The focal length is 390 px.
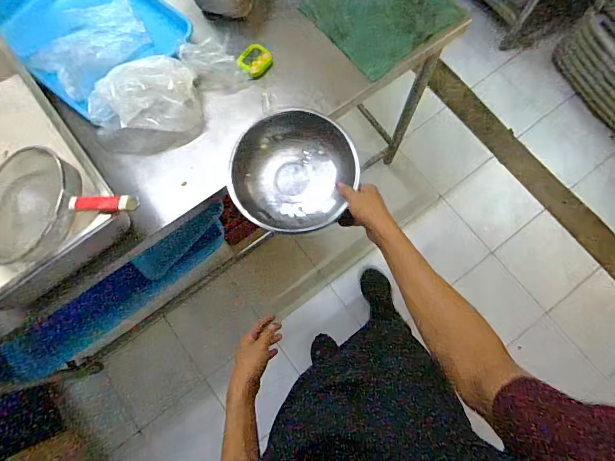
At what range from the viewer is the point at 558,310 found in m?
1.63

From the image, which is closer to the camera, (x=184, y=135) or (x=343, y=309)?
(x=184, y=135)

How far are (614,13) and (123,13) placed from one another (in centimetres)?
179.4

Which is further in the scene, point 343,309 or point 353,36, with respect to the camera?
point 343,309

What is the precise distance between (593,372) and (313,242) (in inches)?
48.82

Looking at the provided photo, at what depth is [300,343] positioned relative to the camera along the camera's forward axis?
1586 millimetres

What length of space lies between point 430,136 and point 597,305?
99.3 cm

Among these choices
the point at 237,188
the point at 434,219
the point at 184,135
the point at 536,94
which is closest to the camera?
the point at 237,188

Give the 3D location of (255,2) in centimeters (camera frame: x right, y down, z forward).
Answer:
(-12.0, -52.6, 89.4)

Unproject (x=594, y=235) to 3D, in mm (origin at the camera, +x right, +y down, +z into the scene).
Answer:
(1316, 23, 1777)

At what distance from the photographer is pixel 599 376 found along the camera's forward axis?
1.56m

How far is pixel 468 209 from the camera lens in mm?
1699

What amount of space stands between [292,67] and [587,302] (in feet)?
5.15

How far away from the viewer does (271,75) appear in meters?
0.86

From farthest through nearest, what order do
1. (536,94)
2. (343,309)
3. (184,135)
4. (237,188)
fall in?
(536,94)
(343,309)
(184,135)
(237,188)

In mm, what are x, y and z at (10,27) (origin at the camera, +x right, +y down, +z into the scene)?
(-685, -467, 895)

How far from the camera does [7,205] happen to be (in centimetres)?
79.2

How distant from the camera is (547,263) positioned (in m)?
1.66

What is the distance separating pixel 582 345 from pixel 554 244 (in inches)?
16.65

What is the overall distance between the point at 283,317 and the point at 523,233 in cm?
109.1

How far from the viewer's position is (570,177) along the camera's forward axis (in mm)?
2076

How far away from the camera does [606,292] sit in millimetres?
1635
